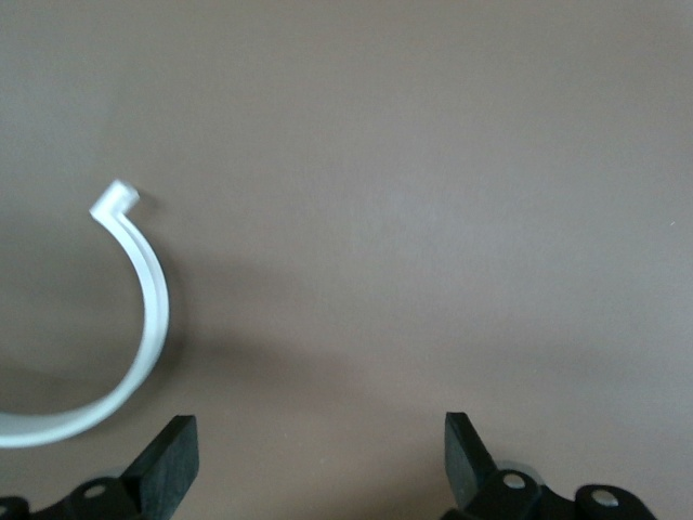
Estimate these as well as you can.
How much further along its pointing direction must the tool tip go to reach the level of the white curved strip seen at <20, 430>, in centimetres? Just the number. 9.7
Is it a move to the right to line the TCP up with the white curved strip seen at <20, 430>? No.
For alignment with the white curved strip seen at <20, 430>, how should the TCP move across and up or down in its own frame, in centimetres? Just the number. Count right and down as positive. -20.0, 5.2
